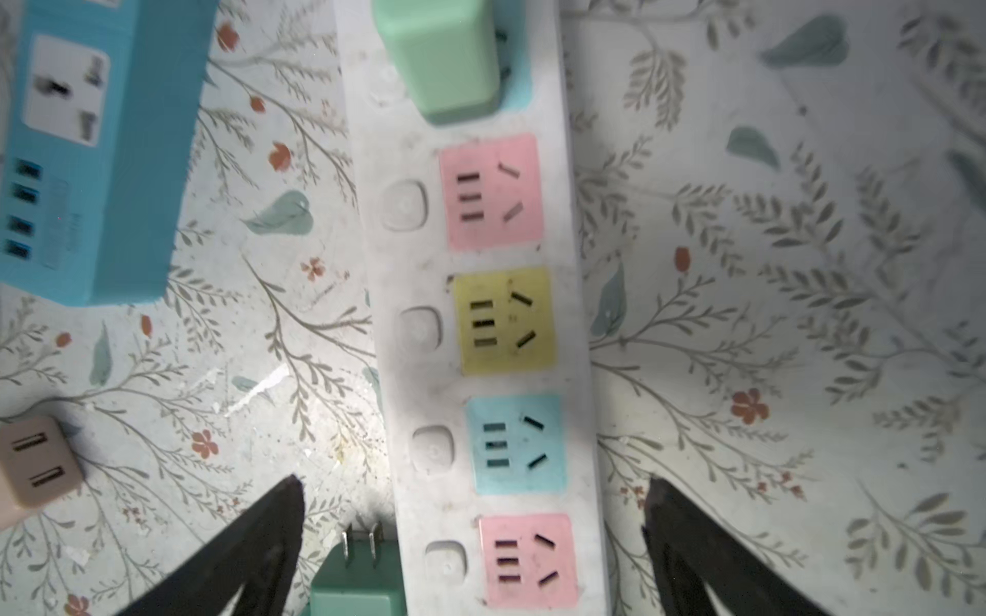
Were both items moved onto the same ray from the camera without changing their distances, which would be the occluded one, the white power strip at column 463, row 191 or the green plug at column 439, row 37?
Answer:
The white power strip.
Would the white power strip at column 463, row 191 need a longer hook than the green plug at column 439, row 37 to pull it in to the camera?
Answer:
Yes.
